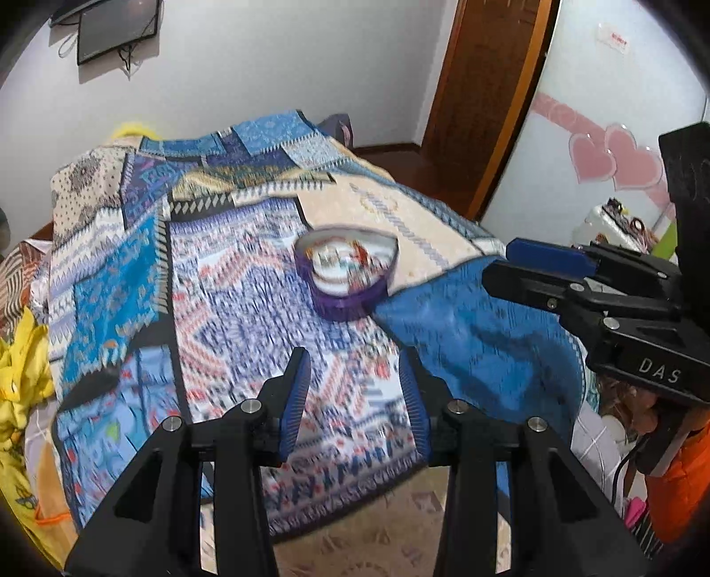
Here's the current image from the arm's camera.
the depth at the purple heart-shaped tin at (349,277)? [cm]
~23.5cm
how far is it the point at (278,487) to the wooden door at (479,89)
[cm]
~212.6cm
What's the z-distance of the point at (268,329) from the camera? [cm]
~21.5cm
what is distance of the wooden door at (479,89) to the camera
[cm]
~137.0cm
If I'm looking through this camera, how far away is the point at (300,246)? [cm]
~25.6cm
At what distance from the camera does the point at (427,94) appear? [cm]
~172.9cm
